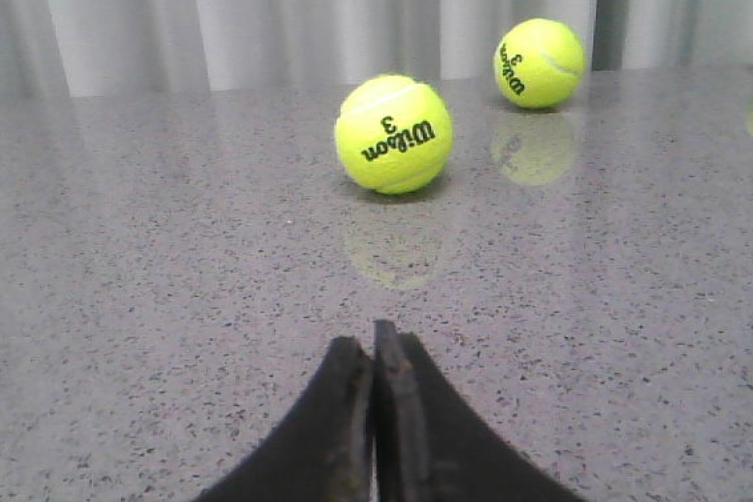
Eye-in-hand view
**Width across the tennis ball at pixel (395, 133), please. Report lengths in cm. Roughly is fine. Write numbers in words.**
Six centimetres.

